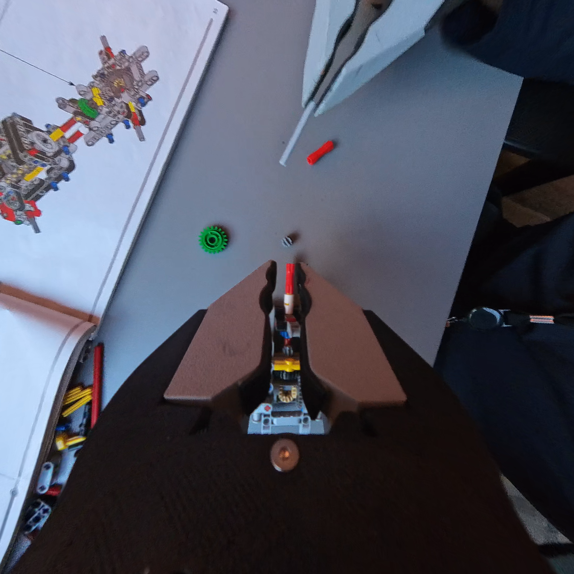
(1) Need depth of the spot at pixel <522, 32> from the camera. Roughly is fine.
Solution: about 0.20 m
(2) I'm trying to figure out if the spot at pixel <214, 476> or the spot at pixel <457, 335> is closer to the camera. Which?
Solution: the spot at pixel <214, 476>
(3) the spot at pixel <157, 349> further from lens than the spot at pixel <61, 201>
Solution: nope
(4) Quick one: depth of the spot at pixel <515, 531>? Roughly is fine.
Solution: about 0.04 m
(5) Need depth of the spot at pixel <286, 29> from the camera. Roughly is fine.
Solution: about 0.19 m
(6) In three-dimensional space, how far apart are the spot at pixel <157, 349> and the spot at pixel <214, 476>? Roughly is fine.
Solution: about 0.05 m
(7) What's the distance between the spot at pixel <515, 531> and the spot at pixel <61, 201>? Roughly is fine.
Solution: about 0.26 m
